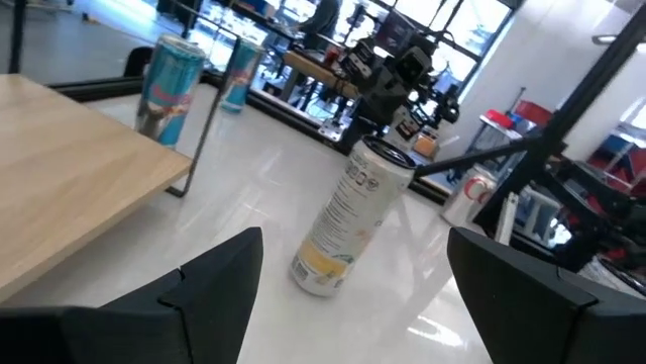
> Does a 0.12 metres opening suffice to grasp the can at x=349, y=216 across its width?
Yes
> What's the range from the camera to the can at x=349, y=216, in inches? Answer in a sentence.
The camera is separated from the can at x=349, y=216 by 11.2 inches.
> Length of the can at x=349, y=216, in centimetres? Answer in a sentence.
The span of the can at x=349, y=216 along its longest direction is 16.2 centimetres.
